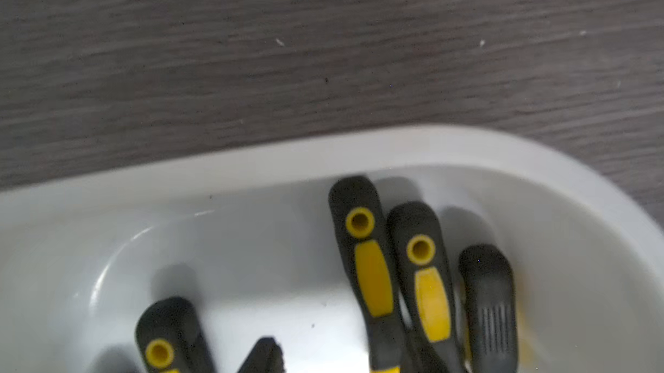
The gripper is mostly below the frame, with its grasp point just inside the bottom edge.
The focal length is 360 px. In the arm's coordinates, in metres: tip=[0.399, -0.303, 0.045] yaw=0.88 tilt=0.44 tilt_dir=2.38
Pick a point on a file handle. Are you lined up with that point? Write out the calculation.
File handle: pixel (430, 289)
Going straight down, the gripper lands at: (333, 318)
Error right in the picture ≈ 0.028 m
Error up in the picture ≈ 0.013 m
Picture right, in the arm's axes = (cos(yaw), sin(yaw)) = (cos(0.88), sin(0.88)) = (0.637, 0.771)
Picture up, in the arm's axes = (-sin(yaw), cos(yaw)) = (-0.771, 0.637)
Move = error right · picture right + error up · picture up = 0.028 · (0.637, 0.771) + 0.013 · (-0.771, 0.637) = (0.008, 0.030) m
Target = tip + move = (0.399, -0.303) + (0.008, 0.030) = (0.407, -0.273) m
Distance to move = √(0.008² + 0.030²) = 0.031 m
Lined up (within 0.02 m)? 0.031 ≥ 0.02, so no
